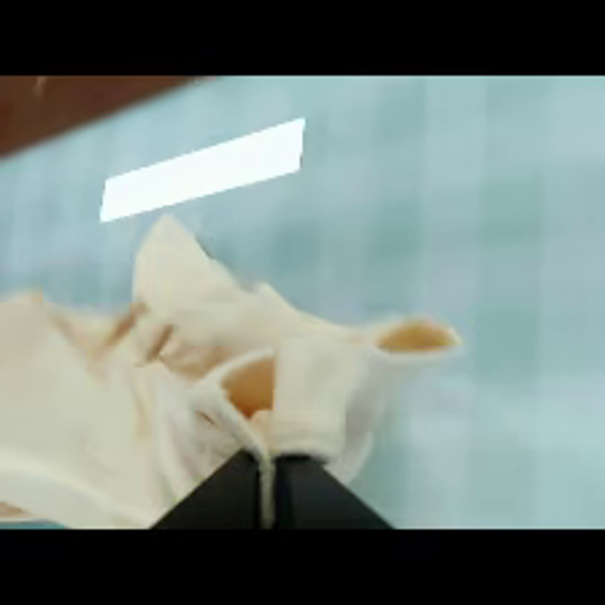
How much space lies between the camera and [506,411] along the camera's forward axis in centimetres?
37.3

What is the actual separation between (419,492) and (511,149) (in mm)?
224

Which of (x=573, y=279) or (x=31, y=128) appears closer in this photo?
(x=573, y=279)

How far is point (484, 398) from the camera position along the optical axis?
38.1 cm

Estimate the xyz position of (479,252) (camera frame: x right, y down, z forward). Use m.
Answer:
(0.138, -0.053, 0.395)

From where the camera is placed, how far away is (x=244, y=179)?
1.694 ft

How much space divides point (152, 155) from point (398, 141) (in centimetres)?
24.7

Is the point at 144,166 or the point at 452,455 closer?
the point at 452,455

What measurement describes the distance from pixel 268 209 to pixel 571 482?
288mm

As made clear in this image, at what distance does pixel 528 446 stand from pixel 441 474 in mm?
54

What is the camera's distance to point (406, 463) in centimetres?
39.9

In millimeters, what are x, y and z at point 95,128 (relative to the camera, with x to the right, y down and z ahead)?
(-172, -215, 641)

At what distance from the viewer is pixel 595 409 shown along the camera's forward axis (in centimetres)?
34.9

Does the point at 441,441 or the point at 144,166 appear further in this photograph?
the point at 144,166

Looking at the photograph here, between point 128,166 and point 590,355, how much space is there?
43.7cm

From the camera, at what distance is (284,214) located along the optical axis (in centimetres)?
48.3

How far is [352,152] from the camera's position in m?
0.458

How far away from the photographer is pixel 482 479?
37.4cm

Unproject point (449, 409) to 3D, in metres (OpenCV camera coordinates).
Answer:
(0.118, 0.046, 0.391)

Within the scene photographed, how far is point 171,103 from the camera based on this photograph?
0.579 m

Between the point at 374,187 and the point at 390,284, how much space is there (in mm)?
74
